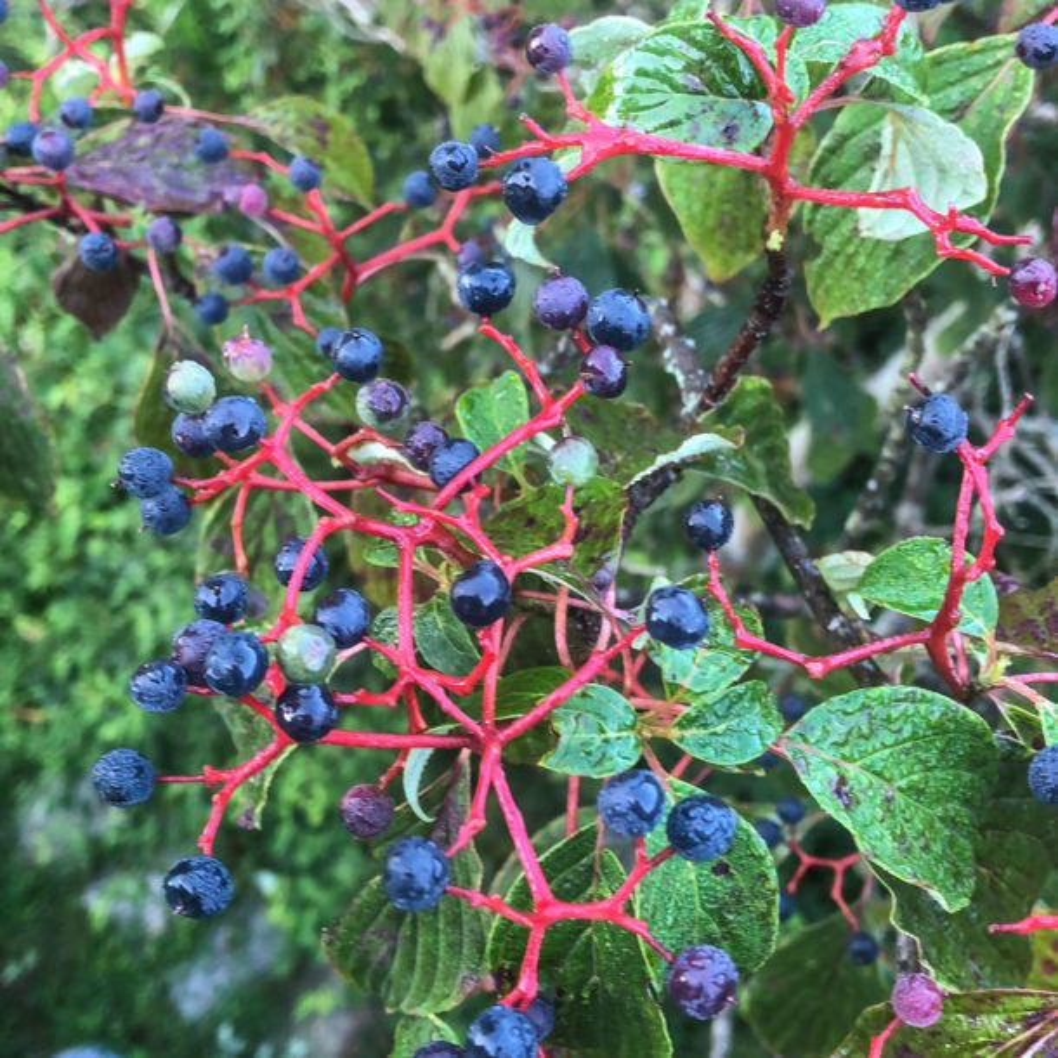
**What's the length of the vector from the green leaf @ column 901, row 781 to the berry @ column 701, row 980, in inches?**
1.4 inches

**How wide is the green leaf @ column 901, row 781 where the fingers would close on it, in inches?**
0.8 inches

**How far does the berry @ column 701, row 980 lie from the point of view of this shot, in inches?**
6.2 inches

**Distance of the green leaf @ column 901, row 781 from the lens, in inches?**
6.9 inches

